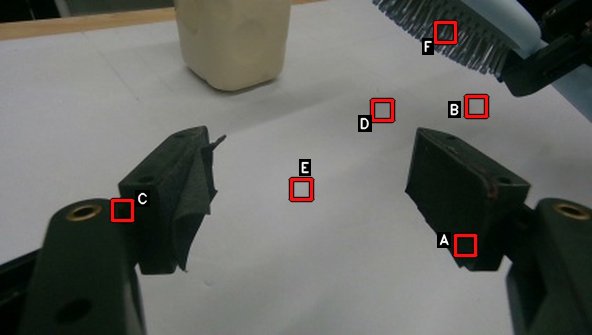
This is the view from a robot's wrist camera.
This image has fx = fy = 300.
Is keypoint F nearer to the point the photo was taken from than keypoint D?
Yes.
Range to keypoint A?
Around 0.081 meters.
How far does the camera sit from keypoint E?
Around 0.212 meters.
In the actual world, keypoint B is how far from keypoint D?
Around 0.121 meters.
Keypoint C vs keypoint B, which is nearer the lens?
Keypoint C.
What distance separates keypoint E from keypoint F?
Around 0.133 meters.
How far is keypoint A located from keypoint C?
Around 0.089 meters.
